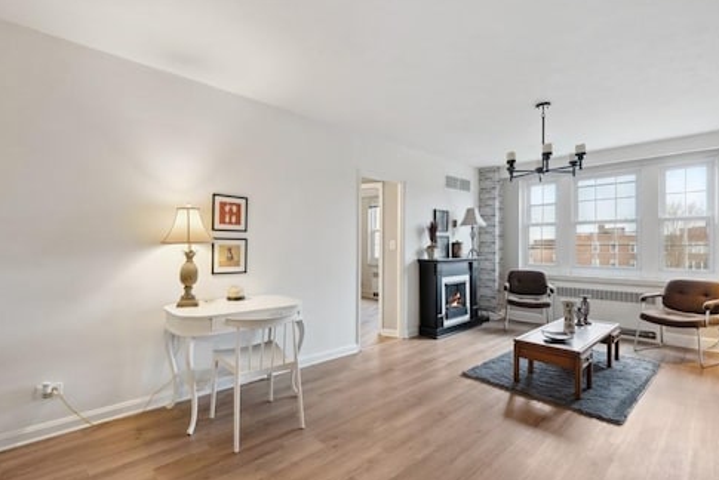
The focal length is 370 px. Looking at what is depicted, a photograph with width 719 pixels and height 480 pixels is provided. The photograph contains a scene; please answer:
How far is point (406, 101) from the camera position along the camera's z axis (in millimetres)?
3492

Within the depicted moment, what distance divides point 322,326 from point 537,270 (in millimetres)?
3840

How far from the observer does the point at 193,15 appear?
216 centimetres

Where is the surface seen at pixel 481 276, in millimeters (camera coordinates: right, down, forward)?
(2078, 622, 6479)

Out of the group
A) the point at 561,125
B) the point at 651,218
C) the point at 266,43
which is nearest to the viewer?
the point at 266,43

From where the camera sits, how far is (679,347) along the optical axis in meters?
4.76

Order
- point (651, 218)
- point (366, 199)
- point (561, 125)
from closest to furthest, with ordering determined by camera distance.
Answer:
1. point (561, 125)
2. point (651, 218)
3. point (366, 199)

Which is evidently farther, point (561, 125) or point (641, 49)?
point (561, 125)

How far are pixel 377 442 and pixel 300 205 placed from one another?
90.3 inches

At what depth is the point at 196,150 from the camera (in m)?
3.05

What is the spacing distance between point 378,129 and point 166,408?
11.3ft

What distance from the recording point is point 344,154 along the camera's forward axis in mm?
4279

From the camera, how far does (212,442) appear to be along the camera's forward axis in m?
2.38

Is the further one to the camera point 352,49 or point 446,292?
point 446,292

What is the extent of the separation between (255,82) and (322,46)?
81 centimetres

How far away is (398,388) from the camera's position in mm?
3286

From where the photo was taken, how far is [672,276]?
5015 millimetres

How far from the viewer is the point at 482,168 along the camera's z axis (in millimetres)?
6554

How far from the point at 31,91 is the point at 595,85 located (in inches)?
162

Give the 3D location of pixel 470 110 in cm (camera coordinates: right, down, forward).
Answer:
(110, -130, 373)

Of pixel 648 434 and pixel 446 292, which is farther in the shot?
pixel 446 292

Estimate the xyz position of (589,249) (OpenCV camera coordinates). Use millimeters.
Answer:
(3436, 141, 5688)

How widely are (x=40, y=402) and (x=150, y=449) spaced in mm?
805
